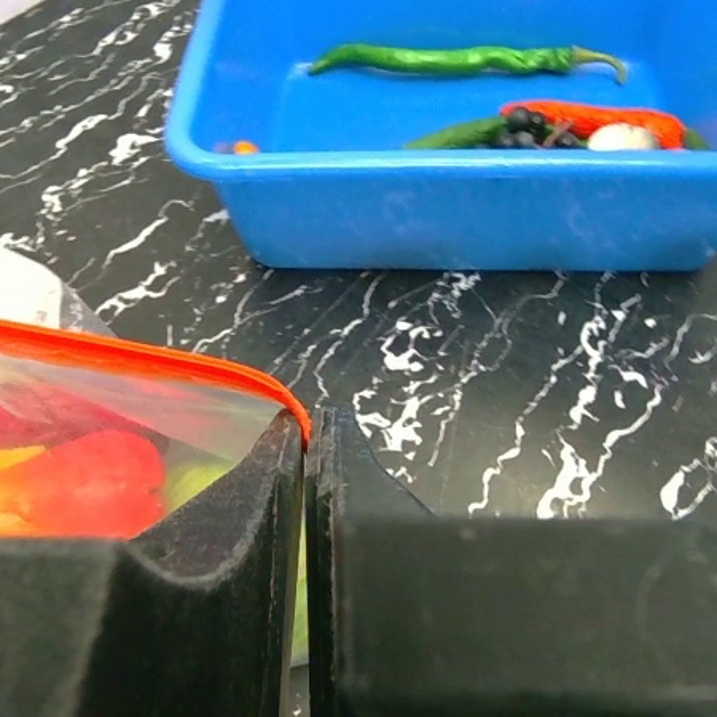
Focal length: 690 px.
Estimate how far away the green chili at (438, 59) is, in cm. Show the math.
Physical size ≈ 26.5 cm
Edge pixels: (322, 56), (623, 66)
Apparent size = √((623 - 322)² + (66 - 56)²) = 301 px
Depth = focal length × physical size / apparent size = 690 × 26.5 / 301 = 60.7 cm
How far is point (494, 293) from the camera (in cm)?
48.5
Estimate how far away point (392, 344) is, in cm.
46.4
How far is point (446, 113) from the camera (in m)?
0.590
